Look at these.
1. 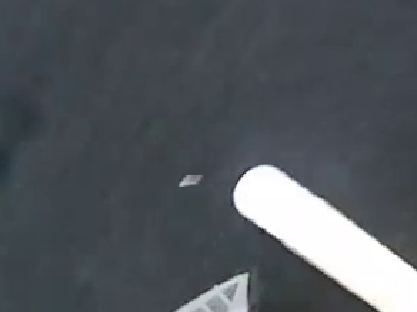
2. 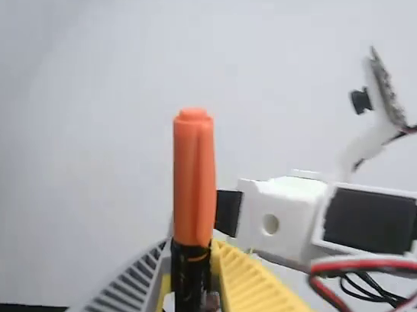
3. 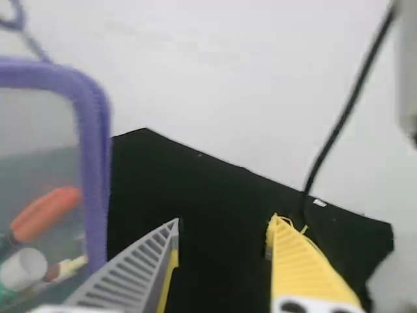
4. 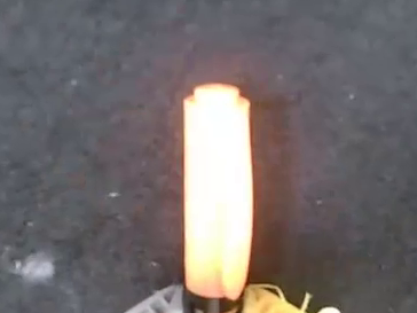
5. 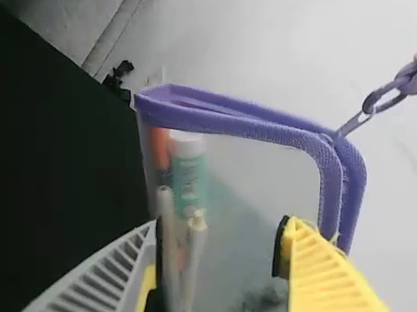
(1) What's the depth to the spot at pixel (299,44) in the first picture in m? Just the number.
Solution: 0.144
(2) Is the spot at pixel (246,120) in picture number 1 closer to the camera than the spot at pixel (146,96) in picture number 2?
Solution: Yes.
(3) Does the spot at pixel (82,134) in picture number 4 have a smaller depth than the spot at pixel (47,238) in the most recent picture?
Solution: Yes.
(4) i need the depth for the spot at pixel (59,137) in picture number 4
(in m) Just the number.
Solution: 0.152
